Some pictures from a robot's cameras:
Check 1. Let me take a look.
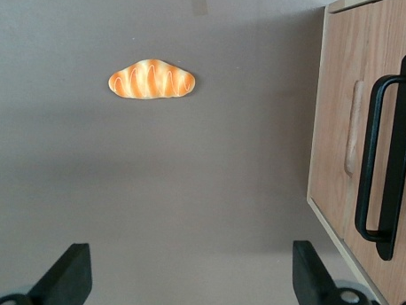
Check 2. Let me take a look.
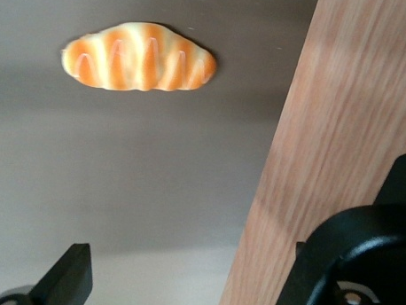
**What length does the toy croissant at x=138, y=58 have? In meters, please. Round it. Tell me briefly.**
The length of the toy croissant at x=138, y=58 is about 0.13m.

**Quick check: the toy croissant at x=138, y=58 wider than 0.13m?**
No.

